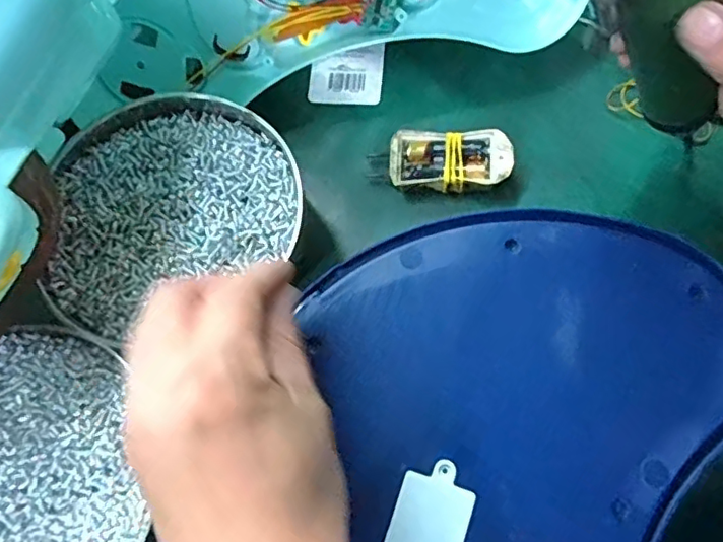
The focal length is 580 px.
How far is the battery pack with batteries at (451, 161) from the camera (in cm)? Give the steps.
Edge pixels: (387, 161), (515, 161)
Real size ≈ 8.2 cm
Size in the image = 515 - 387 = 128 px
Distance from the camera = focal length * real size / size in the image = 580 * 8.2 / 128 = 37.2 cm
